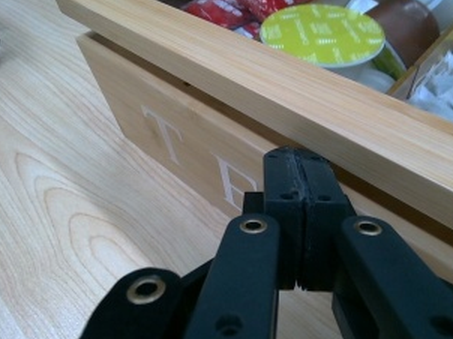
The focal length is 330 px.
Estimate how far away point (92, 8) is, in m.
0.144
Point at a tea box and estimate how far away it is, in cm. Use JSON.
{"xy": [173, 126], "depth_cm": 15.6}
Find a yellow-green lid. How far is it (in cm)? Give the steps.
Position in the image: (320, 35)
Opposite edges: (270, 16), (379, 52)
Size in the image = sqrt((379 - 270)^2 + (52 - 16)^2) = 115 px
True size: about 5.2 cm
Distance from the camera = focal length * true size / size in the image = 330 * 5.2 / 115 = 14.9 cm
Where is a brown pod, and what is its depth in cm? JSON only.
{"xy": [411, 26], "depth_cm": 16.0}
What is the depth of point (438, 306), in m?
0.050
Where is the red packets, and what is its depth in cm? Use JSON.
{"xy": [248, 2], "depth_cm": 17.3}
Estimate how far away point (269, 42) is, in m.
0.136
